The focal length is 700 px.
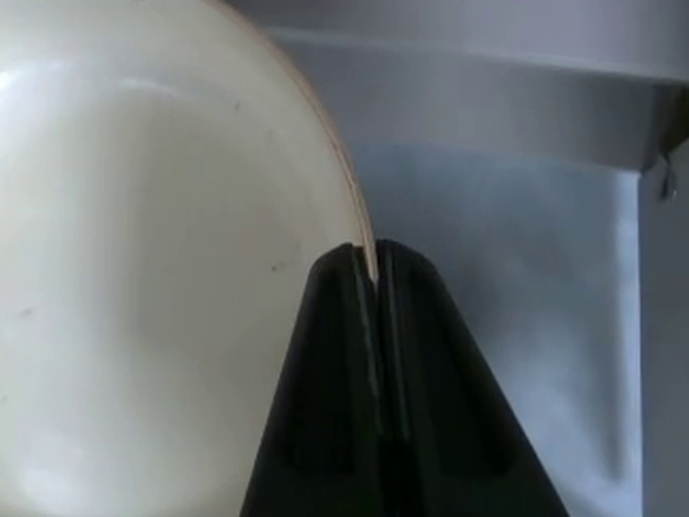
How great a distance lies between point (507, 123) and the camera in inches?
29.03

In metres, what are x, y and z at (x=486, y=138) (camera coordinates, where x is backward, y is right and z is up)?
(-0.746, 0.150, 0.127)

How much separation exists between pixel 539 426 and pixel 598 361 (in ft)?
0.347

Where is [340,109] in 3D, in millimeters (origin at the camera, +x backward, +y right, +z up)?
(-778, -6, 166)

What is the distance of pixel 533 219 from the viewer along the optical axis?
85.2 centimetres

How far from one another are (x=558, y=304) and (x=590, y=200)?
12.9cm

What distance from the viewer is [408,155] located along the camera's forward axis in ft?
2.895

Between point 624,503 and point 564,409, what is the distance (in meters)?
0.126

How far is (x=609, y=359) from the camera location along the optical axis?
82.8 centimetres

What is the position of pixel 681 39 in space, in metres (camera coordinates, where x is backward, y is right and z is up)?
(-0.442, 0.209, 0.136)

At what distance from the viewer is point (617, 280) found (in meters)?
0.829

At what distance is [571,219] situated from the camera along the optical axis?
2.764 ft

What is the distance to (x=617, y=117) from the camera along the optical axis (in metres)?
0.710

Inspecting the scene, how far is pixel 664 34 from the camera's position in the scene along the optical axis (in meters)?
0.444

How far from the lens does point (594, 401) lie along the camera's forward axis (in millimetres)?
829
